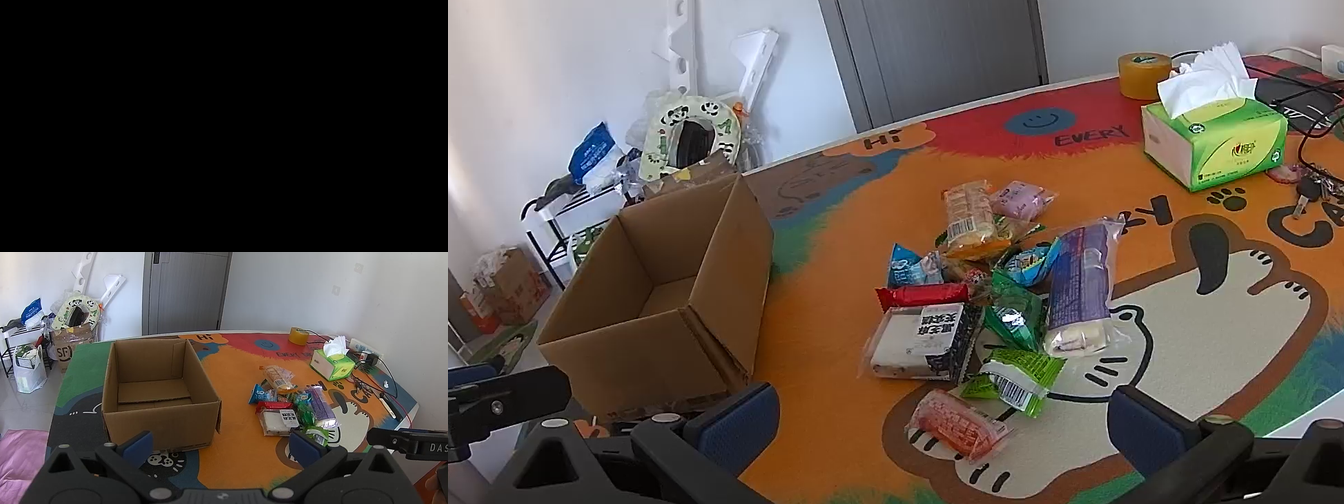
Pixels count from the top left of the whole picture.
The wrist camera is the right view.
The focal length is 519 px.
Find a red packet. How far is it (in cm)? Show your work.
Location: (957, 423)
Edge pixels: (947, 446), (970, 406)
Size in the image = sqrt((970 - 947)^2 + (446 - 406)^2) = 46 px
Real size ≈ 2.7 cm
Distance from the camera = focal length * real size / size in the image = 519 * 2.7 / 46 = 30.5 cm
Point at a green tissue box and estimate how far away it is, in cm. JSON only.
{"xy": [1211, 140], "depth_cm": 41.7}
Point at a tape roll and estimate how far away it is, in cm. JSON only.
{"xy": [1143, 75], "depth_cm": 63.1}
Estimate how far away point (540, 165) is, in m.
1.820
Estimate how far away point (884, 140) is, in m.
0.700
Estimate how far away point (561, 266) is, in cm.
196.4
